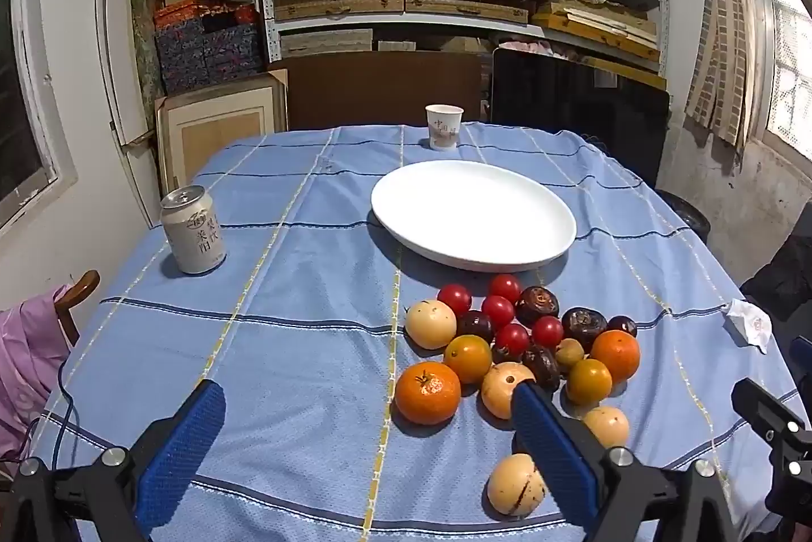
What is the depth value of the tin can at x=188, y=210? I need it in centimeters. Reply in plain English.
Along the camera's viewing axis, the tin can at x=188, y=210 is 33.1 cm out.
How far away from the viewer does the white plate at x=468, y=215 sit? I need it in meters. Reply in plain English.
In this image, the depth of the white plate at x=468, y=215 is roughly 0.436 m.
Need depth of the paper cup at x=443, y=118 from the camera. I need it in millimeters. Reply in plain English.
The distance from the camera to the paper cup at x=443, y=118 is 589 mm.
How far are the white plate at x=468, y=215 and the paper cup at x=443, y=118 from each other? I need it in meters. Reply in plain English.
The actual distance between the white plate at x=468, y=215 and the paper cup at x=443, y=118 is close to 0.270 m.
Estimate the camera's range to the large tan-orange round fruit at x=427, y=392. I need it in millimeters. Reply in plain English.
The range from the camera to the large tan-orange round fruit at x=427, y=392 is 218 mm.
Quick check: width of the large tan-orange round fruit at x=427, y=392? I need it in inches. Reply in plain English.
The large tan-orange round fruit at x=427, y=392 has a width of 1.8 in.
